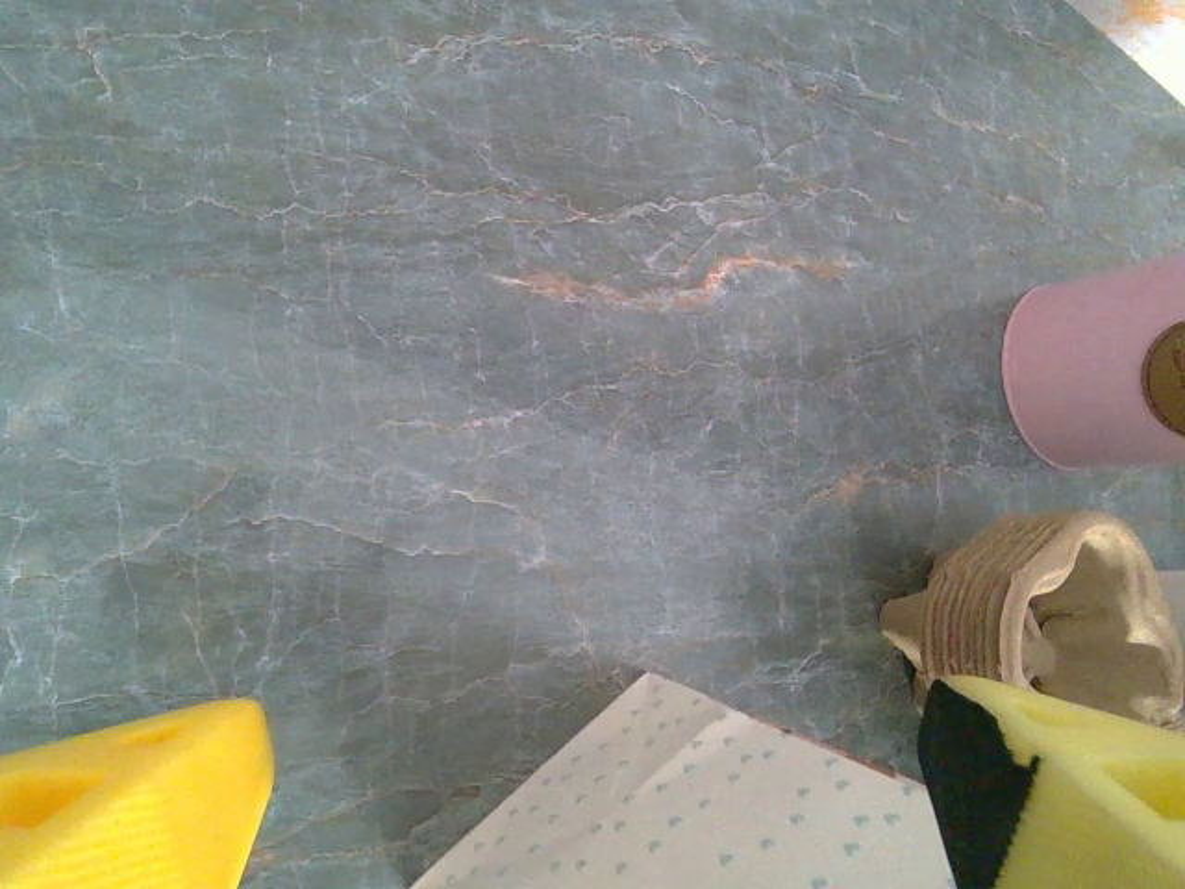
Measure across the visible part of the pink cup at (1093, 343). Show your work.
Real size: about 9.8 cm
Edges: (1093, 276), (1093, 465)
Size in pixels = 465 - 276 = 189 px
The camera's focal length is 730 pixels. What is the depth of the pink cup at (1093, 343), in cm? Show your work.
Depth = focal length * real size / size in pixels = 730 * 9.8 / 189 = 37.9 cm
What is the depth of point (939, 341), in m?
0.370
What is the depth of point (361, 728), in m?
0.232
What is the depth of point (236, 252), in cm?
22.6
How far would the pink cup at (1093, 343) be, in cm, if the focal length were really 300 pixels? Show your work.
Depth = focal length * real size / size in pixels = 300 * 9.8 / 189 = 15.6 cm
